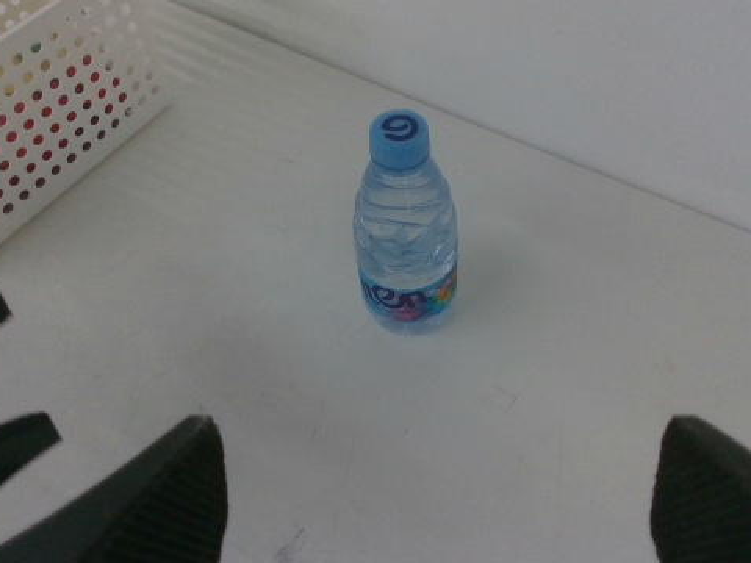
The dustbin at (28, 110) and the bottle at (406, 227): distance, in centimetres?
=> roughly 29.2 cm
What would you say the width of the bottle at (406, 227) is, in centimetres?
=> roughly 6.0 cm
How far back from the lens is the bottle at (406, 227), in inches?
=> roughly 15.5 in
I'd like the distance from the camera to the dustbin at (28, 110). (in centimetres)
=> roughly 49.3 cm
